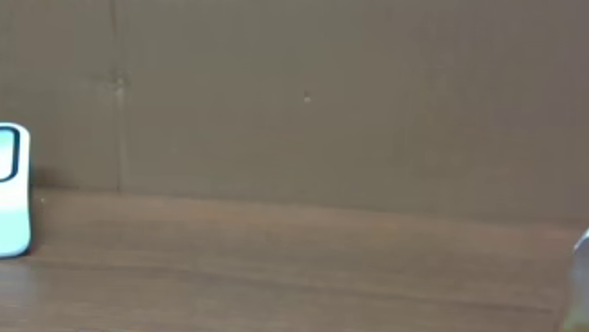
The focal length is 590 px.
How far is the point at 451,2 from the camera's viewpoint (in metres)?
0.57

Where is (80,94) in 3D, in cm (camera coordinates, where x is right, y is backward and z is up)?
(-22.5, -59.3, 7.6)

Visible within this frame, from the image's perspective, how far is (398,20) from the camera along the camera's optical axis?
1.876ft

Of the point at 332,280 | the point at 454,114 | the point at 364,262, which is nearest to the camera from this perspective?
the point at 332,280

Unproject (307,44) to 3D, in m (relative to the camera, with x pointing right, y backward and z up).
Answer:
(0.009, -0.578, 0.114)

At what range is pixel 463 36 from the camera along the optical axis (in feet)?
1.90

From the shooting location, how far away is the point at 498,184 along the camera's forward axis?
62.5cm

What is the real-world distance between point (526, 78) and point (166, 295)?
15.13 inches

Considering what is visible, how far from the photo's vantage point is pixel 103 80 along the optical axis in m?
0.59

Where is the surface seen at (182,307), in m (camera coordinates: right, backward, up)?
(-0.085, -0.434, -0.108)

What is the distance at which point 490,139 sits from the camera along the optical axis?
23.99 inches

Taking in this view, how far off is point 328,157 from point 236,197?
10.5cm

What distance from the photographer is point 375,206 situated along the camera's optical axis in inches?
24.88

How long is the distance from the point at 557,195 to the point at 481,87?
5.39 inches

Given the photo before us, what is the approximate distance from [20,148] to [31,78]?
0.374ft

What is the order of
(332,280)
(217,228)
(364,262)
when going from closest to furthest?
(332,280) → (364,262) → (217,228)

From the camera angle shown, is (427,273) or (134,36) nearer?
(427,273)

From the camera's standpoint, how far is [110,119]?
60.2 centimetres

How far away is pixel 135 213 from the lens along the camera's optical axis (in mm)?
578

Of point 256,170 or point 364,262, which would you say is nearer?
point 364,262

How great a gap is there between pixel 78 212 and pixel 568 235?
484 mm

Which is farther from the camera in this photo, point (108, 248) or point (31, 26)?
point (31, 26)

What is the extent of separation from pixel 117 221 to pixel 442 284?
303 millimetres
